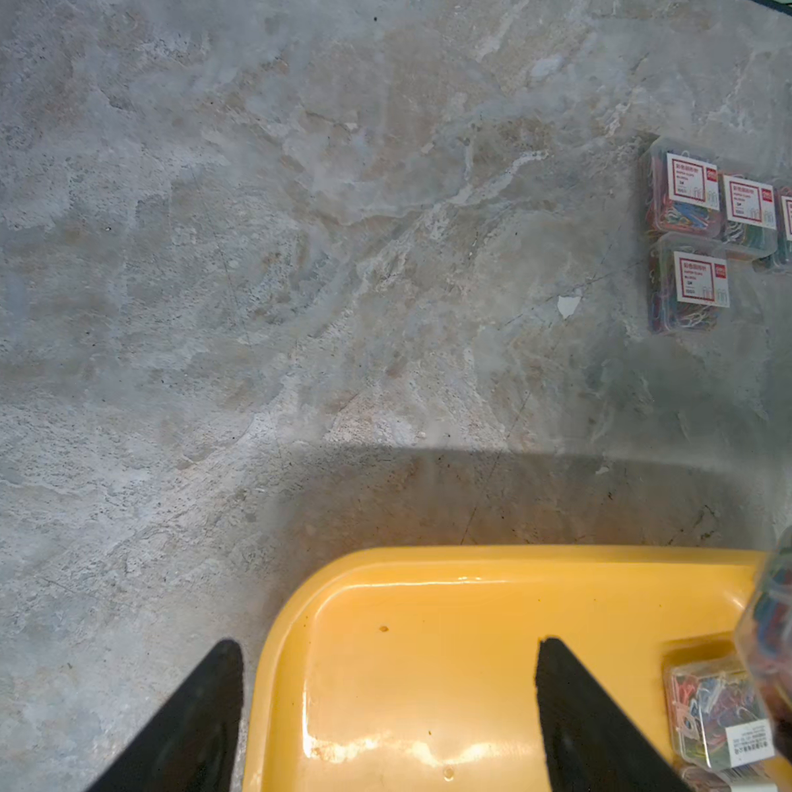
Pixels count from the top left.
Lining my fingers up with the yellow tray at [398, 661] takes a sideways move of 0.6 centimeters right.
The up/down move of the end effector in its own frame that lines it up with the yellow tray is 14.5 centimeters down.
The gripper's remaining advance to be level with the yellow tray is 9.9 centimeters.
